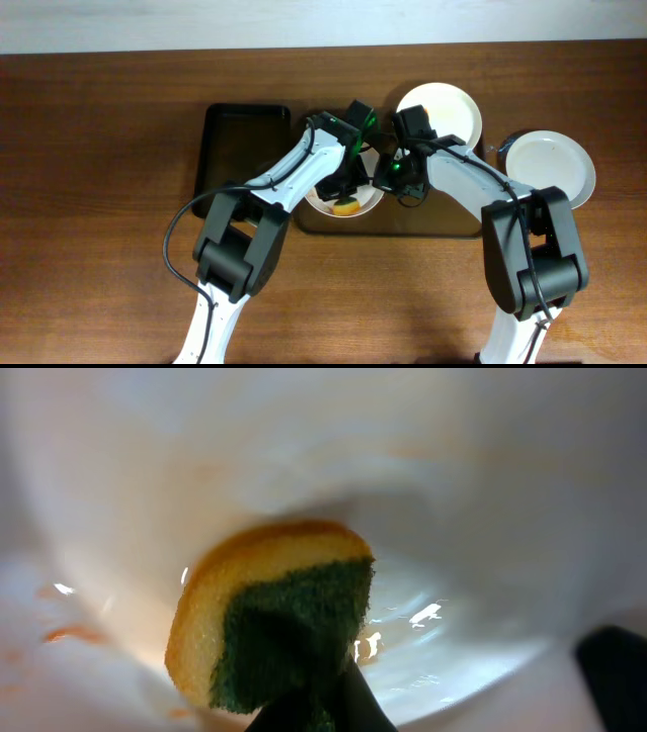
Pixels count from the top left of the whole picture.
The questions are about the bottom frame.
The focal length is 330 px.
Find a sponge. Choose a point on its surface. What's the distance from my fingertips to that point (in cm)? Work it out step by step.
Where the fingertips would meet: at (321, 667), depth ≈ 9.5 cm
Sponge: at (272, 611), depth ≈ 7.8 cm
Ahead = object depth − fingertip depth = 7.8 − 9.5 = -1.7 cm
Right of the fingertips ≈ -1.1 cm
Down from the fingertips ≈ -1.9 cm
Total distance = √(ahead² + right² + down²) = √((-1.7)² + (-1.1)² + (-1.9)²) = 2.8 cm
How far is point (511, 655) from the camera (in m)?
0.104
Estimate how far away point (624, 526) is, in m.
0.086
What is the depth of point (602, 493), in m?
0.081
